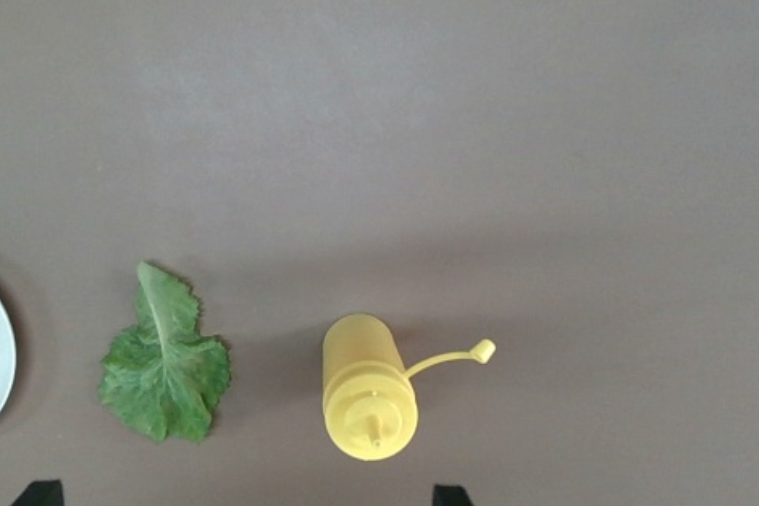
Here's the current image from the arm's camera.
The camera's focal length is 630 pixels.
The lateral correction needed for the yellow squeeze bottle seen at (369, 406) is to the right.
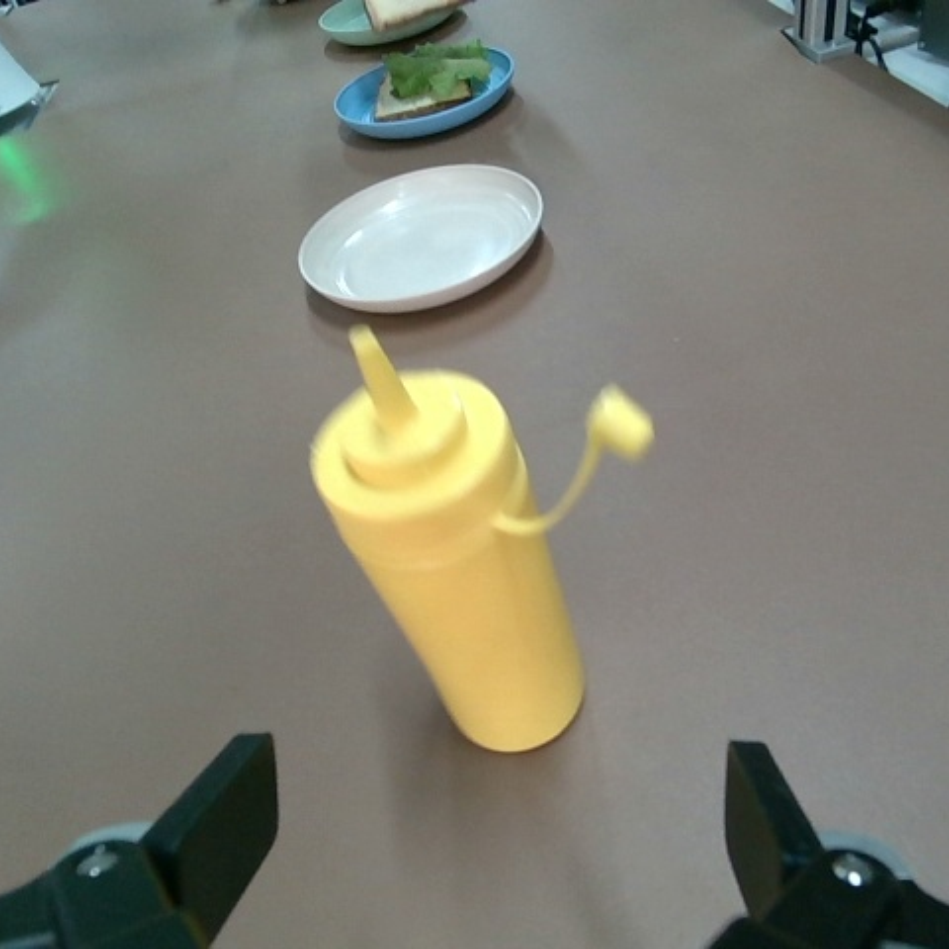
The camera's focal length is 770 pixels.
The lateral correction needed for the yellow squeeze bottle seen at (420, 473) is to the left.
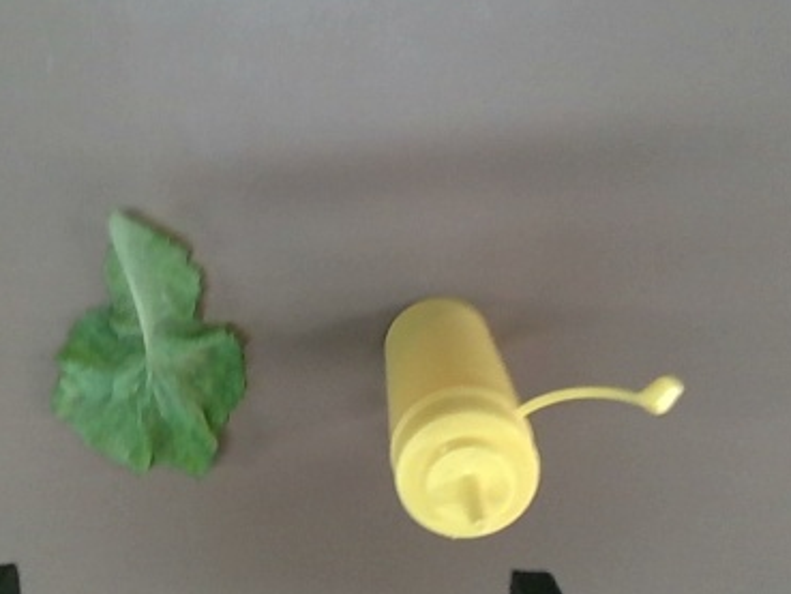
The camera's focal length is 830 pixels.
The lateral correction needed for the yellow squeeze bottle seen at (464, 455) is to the right.
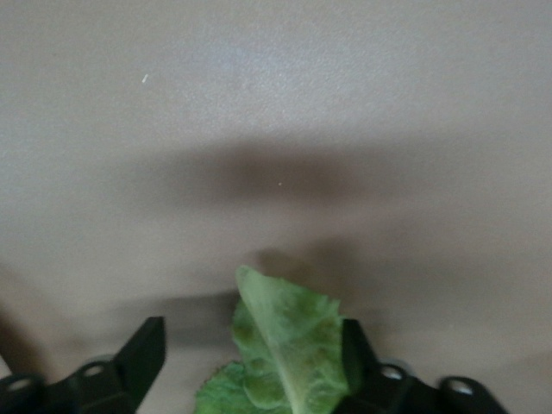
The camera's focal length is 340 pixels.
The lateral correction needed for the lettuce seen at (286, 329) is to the right.
